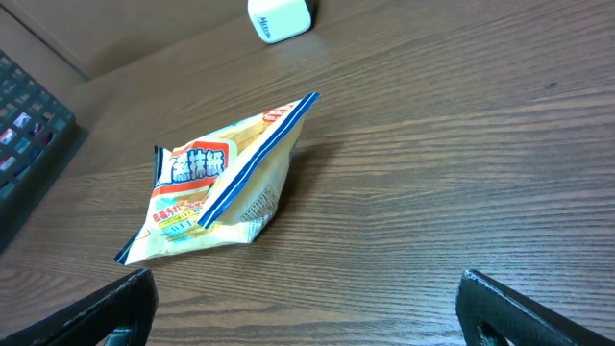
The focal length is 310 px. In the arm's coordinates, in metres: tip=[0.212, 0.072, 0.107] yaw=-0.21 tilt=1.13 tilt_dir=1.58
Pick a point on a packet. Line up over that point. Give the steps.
Packet: at (221, 174)
Going straight down, the gripper lands at: (391, 345)
Gap right in the picture ≈ -0.102 m
Gap up in the picture ≈ 0.117 m
Picture right, in the arm's axes = (cos(yaw), sin(yaw)) = (cos(-0.21), sin(-0.21)) = (0.978, -0.208)
Picture up, in the arm's axes = (-sin(yaw), cos(yaw)) = (0.208, 0.978)
Move = gap right × picture right + gap up × picture up = -0.102 × (0.978, -0.208) + 0.117 × (0.208, 0.978) = (-0.075, 0.136) m
New position = tip + move = (0.212, 0.072) + (-0.075, 0.136) = (0.137, 0.208) m
Distance to move = √((-0.075)² + 0.136²) = 0.155 m
Lined up to begin with (within 0.02 m)? 0.155 ≥ 0.02, so no
